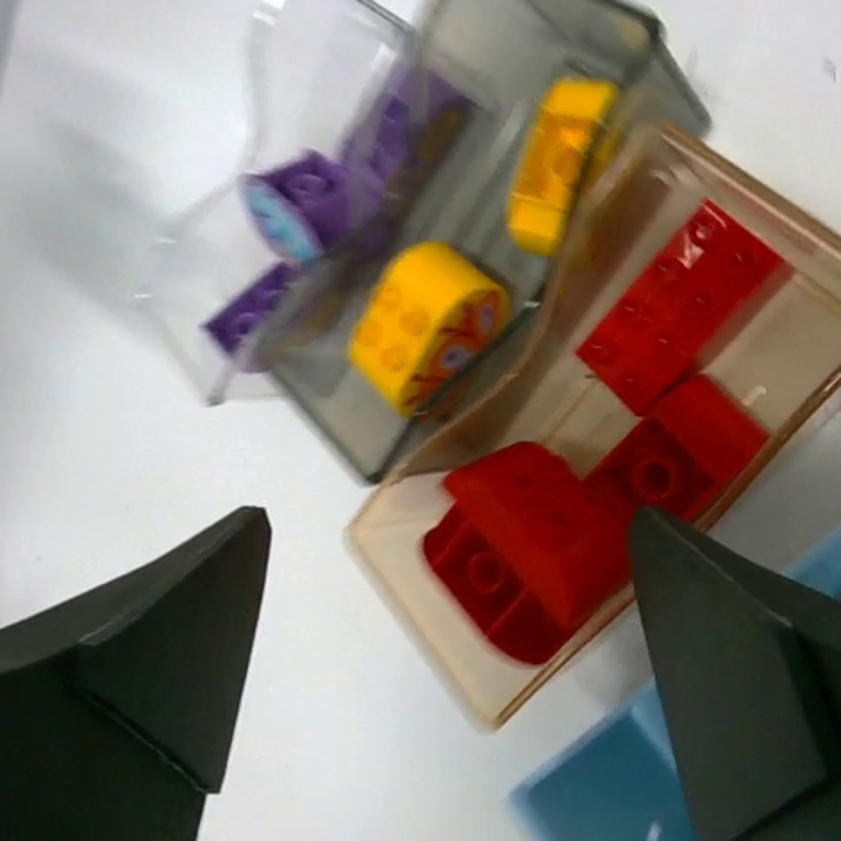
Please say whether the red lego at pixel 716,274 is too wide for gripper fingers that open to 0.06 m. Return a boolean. False
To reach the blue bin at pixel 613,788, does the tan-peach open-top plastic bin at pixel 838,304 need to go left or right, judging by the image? left
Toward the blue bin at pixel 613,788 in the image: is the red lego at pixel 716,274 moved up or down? down
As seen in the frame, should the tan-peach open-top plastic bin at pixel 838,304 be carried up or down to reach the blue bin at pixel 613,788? down
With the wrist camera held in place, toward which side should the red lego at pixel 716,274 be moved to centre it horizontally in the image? left
